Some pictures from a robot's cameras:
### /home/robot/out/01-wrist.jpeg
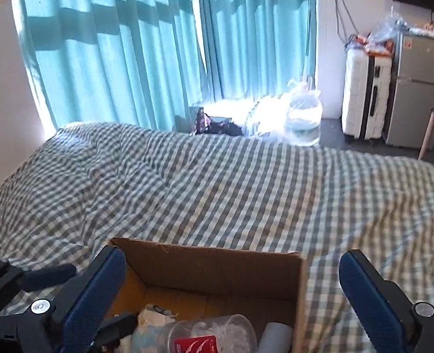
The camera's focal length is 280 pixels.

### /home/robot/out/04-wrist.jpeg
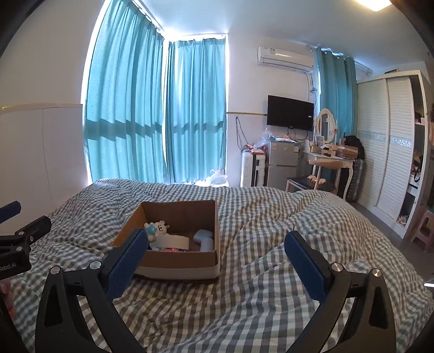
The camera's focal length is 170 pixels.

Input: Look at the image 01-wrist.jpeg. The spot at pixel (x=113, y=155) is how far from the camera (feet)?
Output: Around 2.1 feet
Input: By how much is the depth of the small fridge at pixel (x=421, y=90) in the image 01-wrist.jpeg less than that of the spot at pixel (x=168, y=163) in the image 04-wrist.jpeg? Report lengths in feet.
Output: 3.7 feet
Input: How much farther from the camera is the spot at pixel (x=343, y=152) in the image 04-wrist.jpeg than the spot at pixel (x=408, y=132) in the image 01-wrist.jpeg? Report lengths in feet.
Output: 0.8 feet
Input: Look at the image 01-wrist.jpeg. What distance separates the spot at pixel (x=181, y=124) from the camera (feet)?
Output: Around 6.4 feet
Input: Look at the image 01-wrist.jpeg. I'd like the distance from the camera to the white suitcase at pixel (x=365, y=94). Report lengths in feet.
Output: Around 5.0 feet
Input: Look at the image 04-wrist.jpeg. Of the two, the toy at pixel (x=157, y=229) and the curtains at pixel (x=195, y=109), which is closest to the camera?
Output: The toy
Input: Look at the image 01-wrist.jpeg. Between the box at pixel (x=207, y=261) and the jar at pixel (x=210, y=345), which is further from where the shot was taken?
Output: The box
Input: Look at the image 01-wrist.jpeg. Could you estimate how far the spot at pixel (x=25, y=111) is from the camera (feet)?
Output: Around 2.5 feet
